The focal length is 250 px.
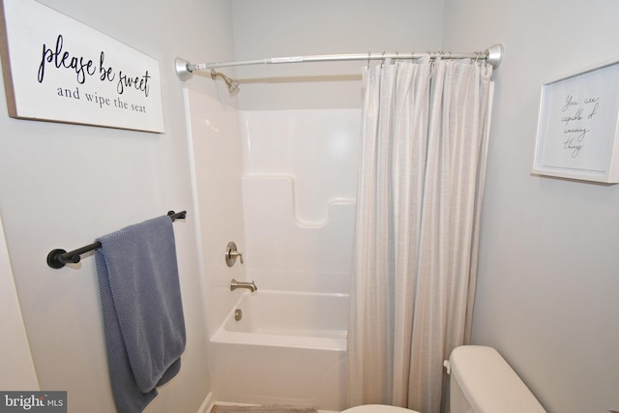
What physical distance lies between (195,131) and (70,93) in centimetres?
66

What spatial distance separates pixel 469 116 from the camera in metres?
1.17

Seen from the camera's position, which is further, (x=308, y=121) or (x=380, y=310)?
(x=308, y=121)

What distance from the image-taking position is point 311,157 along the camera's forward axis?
2.05m

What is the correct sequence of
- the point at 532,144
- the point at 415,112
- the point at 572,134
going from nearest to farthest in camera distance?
the point at 572,134 → the point at 532,144 → the point at 415,112

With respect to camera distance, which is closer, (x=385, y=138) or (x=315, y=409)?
(x=385, y=138)

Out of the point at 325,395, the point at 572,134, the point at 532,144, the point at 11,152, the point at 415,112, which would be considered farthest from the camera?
the point at 325,395

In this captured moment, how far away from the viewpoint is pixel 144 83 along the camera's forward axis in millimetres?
1018

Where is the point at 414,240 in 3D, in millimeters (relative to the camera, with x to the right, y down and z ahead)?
(520, 168, 1263)

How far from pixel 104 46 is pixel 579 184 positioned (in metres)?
1.55

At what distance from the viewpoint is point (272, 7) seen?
1.89 metres

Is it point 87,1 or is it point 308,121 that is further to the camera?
point 308,121

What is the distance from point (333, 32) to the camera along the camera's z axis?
6.19 ft

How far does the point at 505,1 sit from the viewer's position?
107 centimetres

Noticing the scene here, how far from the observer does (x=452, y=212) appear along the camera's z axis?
1225 millimetres

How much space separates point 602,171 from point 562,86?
1.01 feet

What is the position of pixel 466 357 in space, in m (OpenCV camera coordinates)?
(0.63, 0.61, 1.03)

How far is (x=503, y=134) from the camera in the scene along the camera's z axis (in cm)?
110

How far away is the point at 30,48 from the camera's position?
642 mm

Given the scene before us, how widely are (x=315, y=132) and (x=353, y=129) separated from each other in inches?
11.6

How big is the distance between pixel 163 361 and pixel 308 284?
4.02ft

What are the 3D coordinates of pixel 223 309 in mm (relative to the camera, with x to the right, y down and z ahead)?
(-577, 698, 1719)

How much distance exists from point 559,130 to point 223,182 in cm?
167
